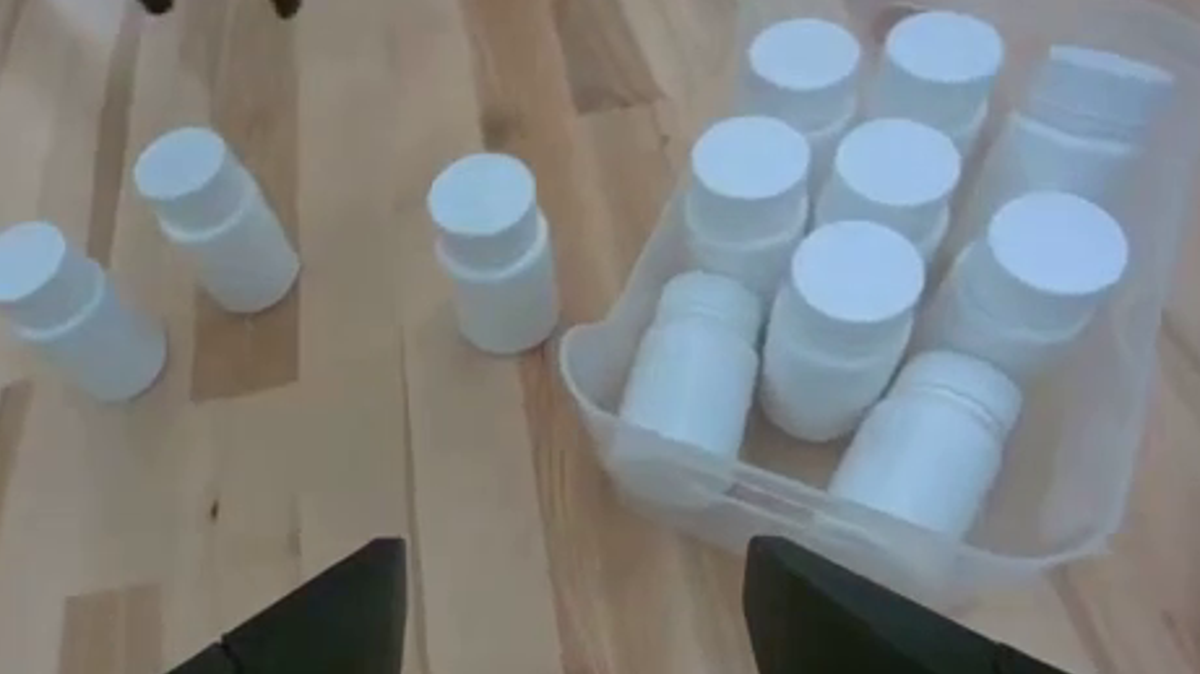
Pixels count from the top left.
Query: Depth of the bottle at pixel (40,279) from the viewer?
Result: About 289 millimeters
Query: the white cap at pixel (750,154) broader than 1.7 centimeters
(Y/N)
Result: Y
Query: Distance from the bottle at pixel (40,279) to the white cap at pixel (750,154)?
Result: About 240 millimeters
